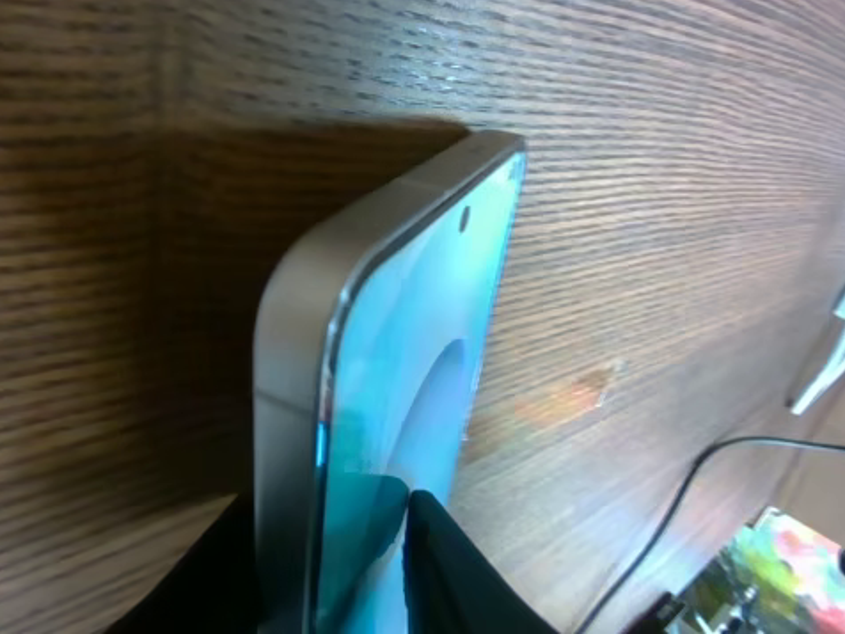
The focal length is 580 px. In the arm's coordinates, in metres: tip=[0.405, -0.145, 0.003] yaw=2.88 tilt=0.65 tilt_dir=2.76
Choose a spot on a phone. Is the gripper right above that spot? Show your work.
Phone: at (377, 299)
Spot straight below the gripper: (339, 519)
Offset right in the image ≈ -0.007 m, after correcting for the viewing angle (in raw pixels, the point is right of the landing spot)
Offset up in the image ≈ 0.050 m
Image right, in the arm's axes = (cos(yaw), sin(yaw)) = (cos(2.88), sin(2.88)) = (-0.966, 0.259)
Image up, in the arm's axes = (-sin(yaw), cos(yaw)) = (-0.259, -0.966)
Move = offset right × image right + offset up × image up = -0.007 × (-0.966, 0.259) + 0.050 × (-0.259, -0.966) = (-0.006, -0.050) m
Goal = tip + move = (0.405, -0.145) + (-0.006, -0.050) = (0.399, -0.195) m
Length of the move = √((-0.006)² + (-0.050)²) = 0.050 m
Lined up (within 0.02 m)? 0.050 ≥ 0.02, so no
